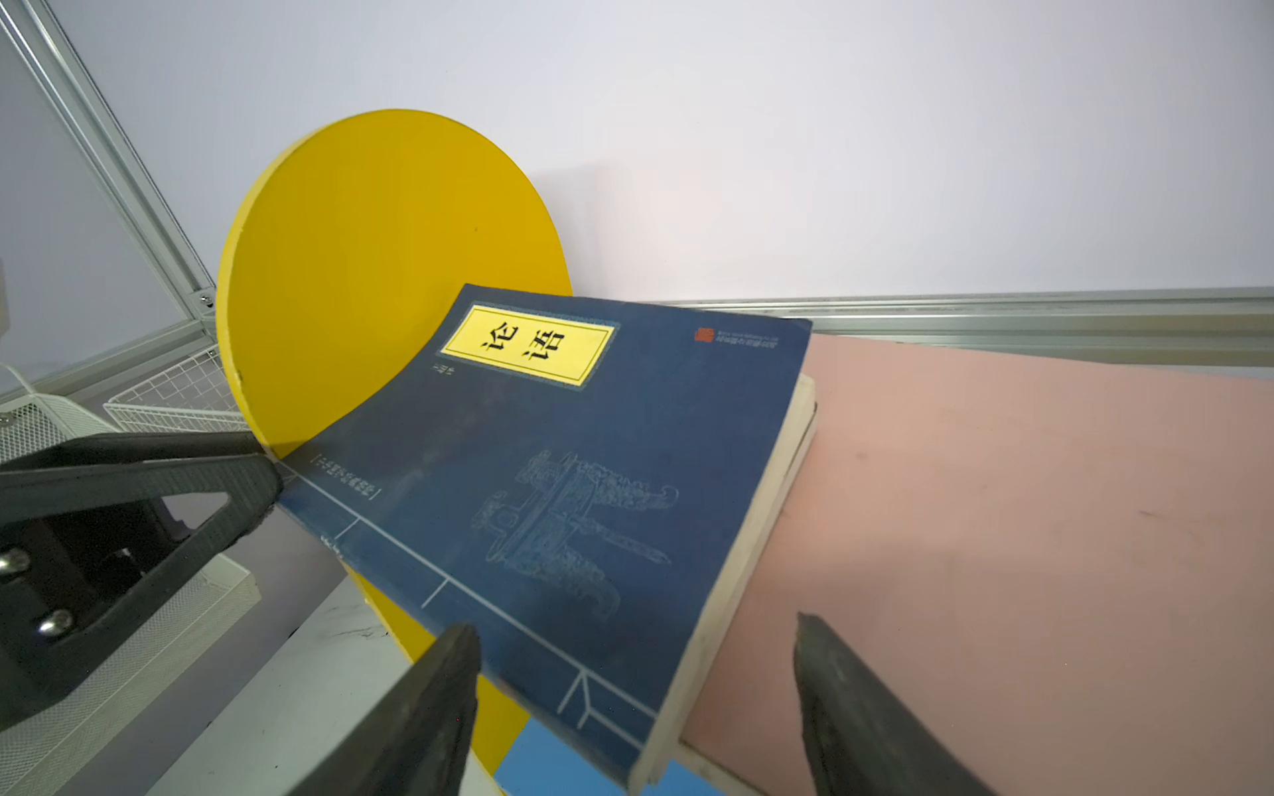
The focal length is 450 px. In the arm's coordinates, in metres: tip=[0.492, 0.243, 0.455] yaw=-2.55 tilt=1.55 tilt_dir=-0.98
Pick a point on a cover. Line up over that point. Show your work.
Cover: pixel (533, 490)
Going straight down, the gripper lands at: (630, 670)
Error right in the image ≈ -0.028 m
Error up in the image ≈ 0.053 m
Image right, in the arm's axes = (cos(yaw), sin(yaw)) = (cos(-2.55), sin(-2.55)) = (-0.830, -0.558)
Image up, in the arm's axes = (-sin(yaw), cos(yaw)) = (0.558, -0.830)
Move = error right × image right + error up × image up = -0.028 × (-0.830, -0.558) + 0.053 × (0.558, -0.830) = (0.053, -0.028) m
Goal = tip + move = (0.492, 0.243) + (0.053, -0.028) = (0.545, 0.215) m
Length of the move = √(0.053² + (-0.028)²) = 0.060 m
Lined up before the move (within 0.02 m)? 0.060 ≥ 0.02, so no
